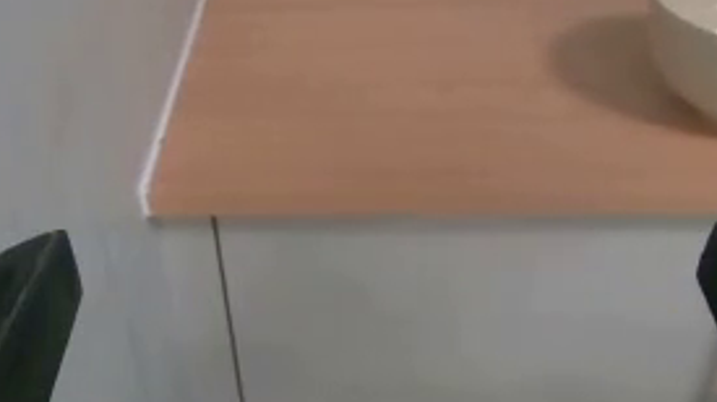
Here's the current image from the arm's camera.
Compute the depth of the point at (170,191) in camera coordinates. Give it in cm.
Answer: 45.2 centimeters
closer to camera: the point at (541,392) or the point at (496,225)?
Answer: the point at (496,225)
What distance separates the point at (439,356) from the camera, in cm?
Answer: 54.4 centimeters
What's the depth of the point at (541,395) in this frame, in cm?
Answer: 57.4 centimeters
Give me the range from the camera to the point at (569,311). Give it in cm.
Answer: 52.0 centimeters
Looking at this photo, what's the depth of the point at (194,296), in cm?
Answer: 50.1 centimeters
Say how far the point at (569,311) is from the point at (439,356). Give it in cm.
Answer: 8.7 centimeters
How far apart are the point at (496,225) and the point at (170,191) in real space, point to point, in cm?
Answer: 17.8 centimeters
